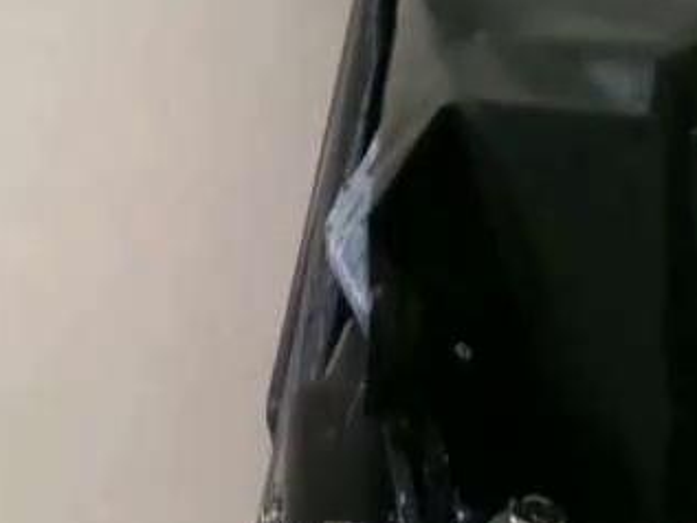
Input: How much distance lies between the surface at column 95, row 9 and the surface at column 20, row 150, point to point? Use metres.
Output: ~0.070 m
Input: How much distance lies between the surface at column 40, row 9 and the surface at column 146, row 130, point to point? Use metres.
Output: ~0.063 m
Input: How much distance lies between the surface at column 161, row 286 and the surface at column 192, row 88, point to point? Use metres.
Output: ~0.072 m
Input: Please report the distance between the lens and the surface at column 161, row 286. Use metres.
Output: ~0.325 m
Input: What's the z-distance of the surface at column 192, row 88 from the camera? Use metres.
Output: ~0.297 m
Input: Estimate the distance from the camera to the surface at column 146, row 130. Use metres.
Output: ~0.309 m
